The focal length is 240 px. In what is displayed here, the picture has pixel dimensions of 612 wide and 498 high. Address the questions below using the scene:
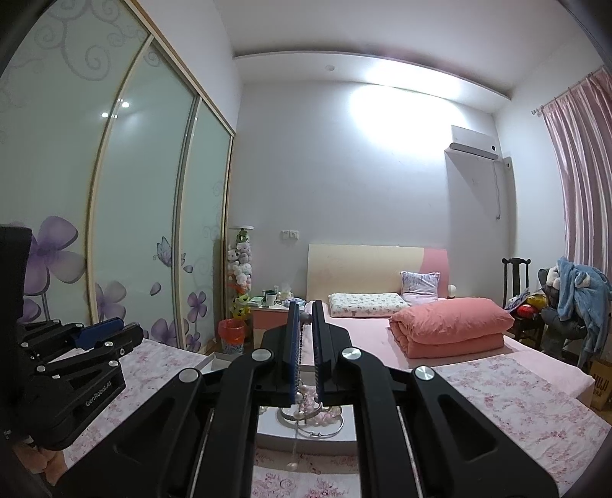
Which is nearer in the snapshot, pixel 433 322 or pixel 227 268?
pixel 433 322

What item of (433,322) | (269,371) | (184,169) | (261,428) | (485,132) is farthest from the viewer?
(485,132)

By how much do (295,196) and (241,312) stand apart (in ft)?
4.11

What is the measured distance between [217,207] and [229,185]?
0.34 m

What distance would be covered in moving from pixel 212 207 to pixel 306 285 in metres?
1.19

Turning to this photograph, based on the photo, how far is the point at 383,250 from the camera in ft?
7.33

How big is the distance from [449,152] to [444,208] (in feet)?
2.36

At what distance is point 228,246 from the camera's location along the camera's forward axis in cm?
217.7

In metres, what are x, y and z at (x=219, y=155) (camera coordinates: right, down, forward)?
(-0.869, -0.939, 2.135)

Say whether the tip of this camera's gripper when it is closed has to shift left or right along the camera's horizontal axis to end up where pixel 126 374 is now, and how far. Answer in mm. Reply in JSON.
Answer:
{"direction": "left", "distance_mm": 360}

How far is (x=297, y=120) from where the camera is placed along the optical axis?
2.38 metres

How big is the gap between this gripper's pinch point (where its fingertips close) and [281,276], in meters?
2.24

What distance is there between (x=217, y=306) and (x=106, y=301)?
142.8cm

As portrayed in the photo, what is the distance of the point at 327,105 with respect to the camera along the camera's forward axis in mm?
2365

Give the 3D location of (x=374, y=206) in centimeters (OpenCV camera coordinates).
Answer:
(69.5, -42.7, 230.5)

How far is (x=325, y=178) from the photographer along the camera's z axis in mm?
2345

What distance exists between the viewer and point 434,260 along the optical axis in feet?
7.14

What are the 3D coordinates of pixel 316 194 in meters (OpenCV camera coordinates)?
(0.101, -0.545, 2.346)

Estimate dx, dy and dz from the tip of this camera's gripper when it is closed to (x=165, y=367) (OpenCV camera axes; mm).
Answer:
(-298, 215, 259)

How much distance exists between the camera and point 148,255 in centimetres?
123.3

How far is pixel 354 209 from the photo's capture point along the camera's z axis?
2.32 metres

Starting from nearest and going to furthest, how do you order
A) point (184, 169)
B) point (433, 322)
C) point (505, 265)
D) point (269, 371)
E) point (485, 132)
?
point (269, 371), point (433, 322), point (184, 169), point (505, 265), point (485, 132)

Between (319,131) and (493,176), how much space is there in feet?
7.52

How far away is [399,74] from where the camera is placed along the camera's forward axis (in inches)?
81.22

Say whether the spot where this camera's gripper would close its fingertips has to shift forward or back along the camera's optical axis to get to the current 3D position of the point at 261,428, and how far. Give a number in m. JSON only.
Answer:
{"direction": "forward", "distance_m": 0.135}

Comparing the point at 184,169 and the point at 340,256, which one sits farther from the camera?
the point at 340,256

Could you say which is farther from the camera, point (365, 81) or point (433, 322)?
point (365, 81)
